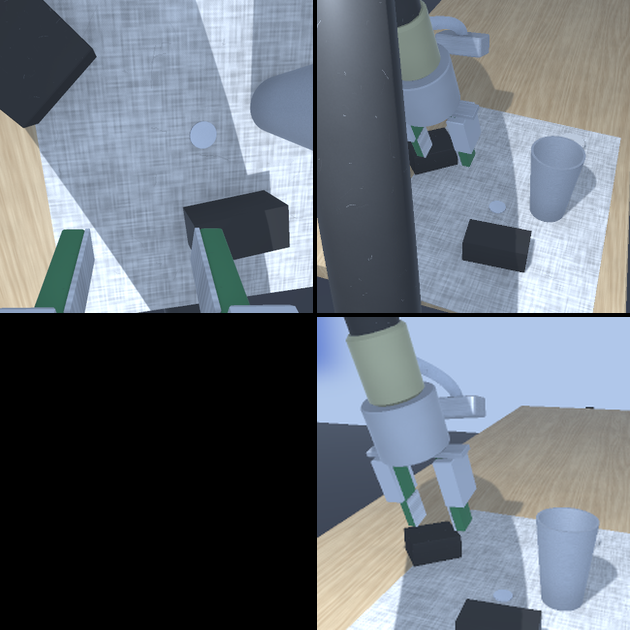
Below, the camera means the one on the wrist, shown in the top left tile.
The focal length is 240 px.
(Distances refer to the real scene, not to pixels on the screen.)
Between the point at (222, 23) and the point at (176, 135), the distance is 95 millimeters.
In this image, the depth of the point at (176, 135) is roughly 211 millimeters.
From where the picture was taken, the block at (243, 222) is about 200 millimeters away.
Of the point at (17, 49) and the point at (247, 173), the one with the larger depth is the point at (247, 173).
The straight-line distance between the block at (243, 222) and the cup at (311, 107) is 102 millimeters.
